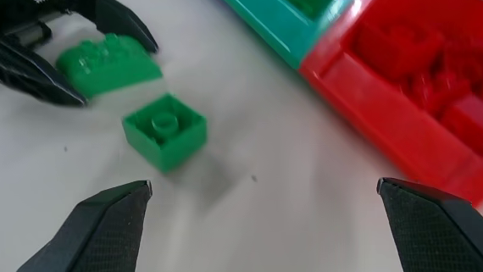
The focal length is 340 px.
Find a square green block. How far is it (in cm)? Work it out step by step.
Location: (165, 130)
Edges: (139, 151), (191, 109)
Size in the image = √((191 - 139)² + (151 - 109)²) = 67 px
Actual size ≈ 3.6 cm
Distance = focal length · actual size / size in the image = 340 · 3.6 / 67 = 18.3 cm
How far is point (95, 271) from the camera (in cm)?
6.6
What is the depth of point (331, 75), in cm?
19.6
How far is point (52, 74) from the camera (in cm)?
18.5
